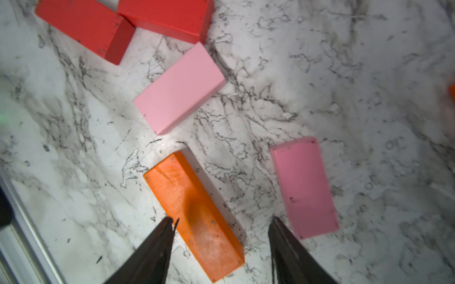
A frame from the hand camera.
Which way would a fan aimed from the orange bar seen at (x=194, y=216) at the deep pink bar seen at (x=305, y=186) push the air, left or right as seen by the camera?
right

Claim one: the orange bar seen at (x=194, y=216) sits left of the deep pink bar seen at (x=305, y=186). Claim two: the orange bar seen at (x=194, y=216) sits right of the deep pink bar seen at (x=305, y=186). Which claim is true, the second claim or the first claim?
the first claim

